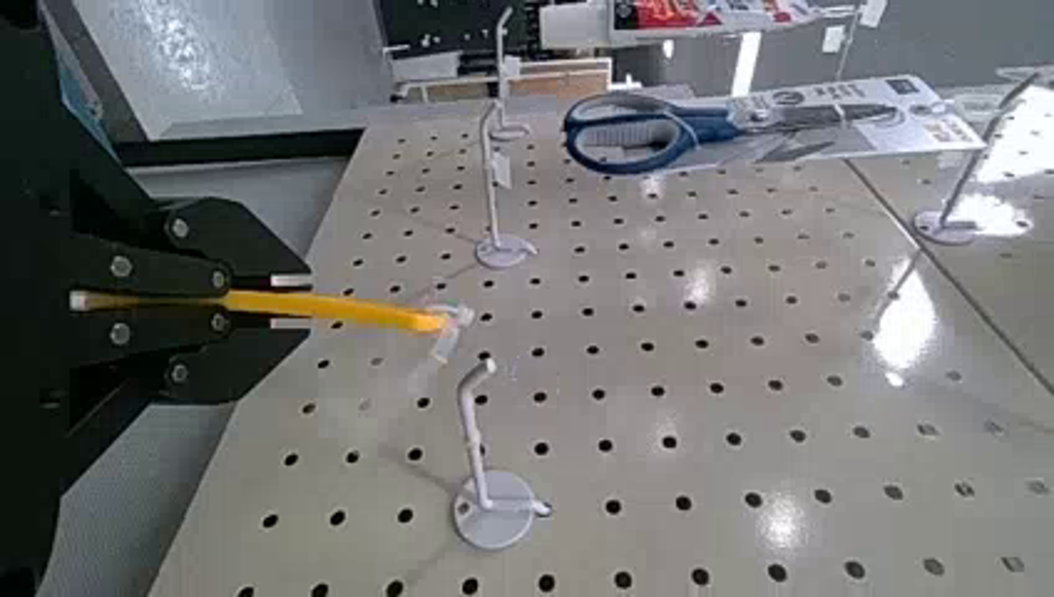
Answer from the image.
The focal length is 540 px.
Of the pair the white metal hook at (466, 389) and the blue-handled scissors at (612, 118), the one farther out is the blue-handled scissors.
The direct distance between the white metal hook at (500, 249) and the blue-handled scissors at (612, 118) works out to eleven centimetres.
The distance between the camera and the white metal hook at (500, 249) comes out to thirty-five centimetres.
